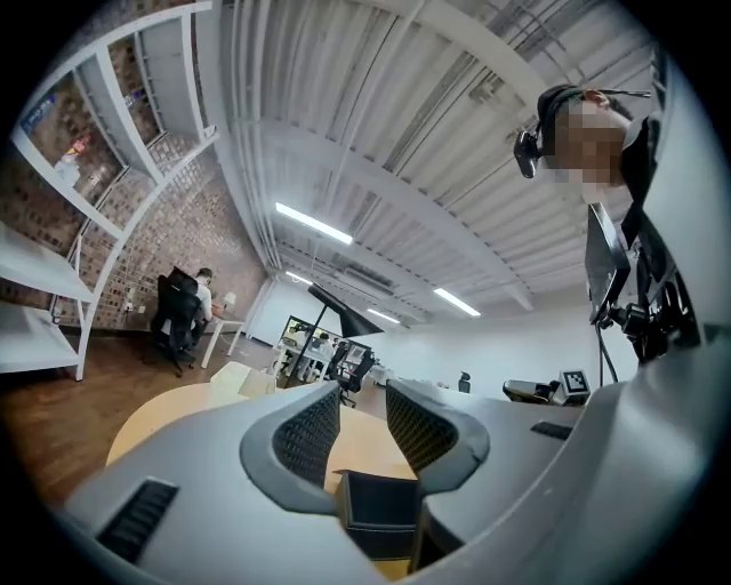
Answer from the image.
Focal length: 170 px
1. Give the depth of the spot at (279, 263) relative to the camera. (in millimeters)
4661 mm
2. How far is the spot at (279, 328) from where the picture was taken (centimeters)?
498.6 cm
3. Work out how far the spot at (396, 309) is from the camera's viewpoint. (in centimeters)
504.2 cm
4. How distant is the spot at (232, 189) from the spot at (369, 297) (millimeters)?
4156 mm
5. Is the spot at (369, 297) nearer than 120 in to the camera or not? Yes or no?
no
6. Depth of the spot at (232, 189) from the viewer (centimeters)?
193.6 cm
